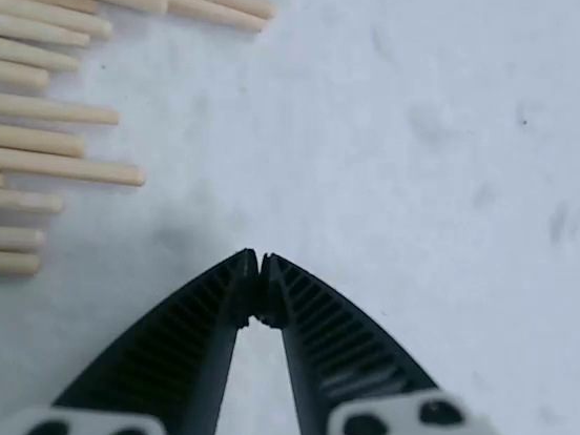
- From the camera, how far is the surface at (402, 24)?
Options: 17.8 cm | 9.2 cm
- 17.8 cm
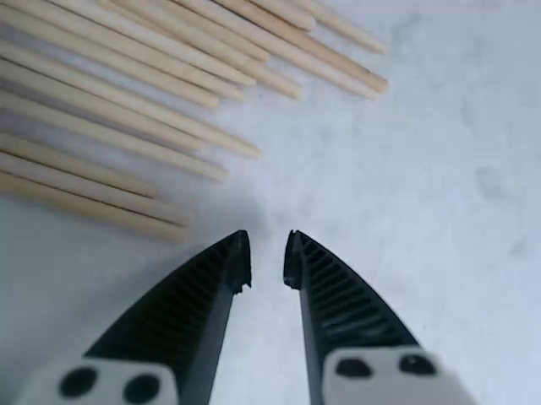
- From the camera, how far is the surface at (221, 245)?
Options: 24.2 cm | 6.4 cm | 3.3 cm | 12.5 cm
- 12.5 cm
